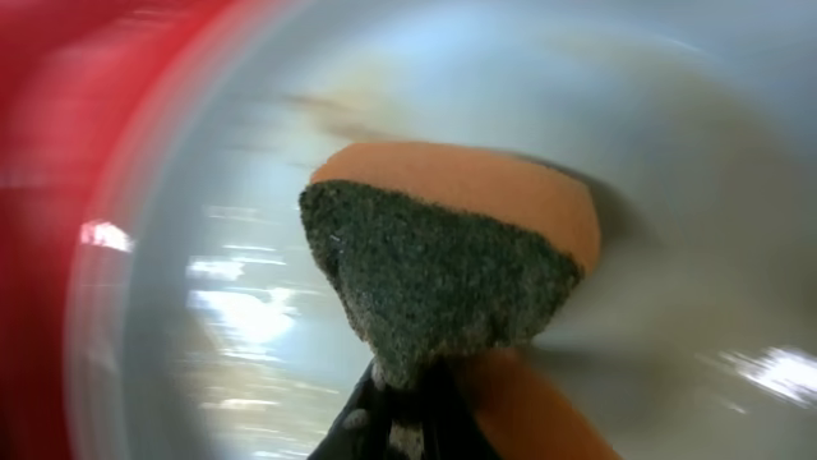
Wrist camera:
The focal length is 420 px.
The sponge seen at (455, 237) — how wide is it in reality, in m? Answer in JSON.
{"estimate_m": 0.061}
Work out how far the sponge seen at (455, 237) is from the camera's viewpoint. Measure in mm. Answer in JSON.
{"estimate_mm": 81}
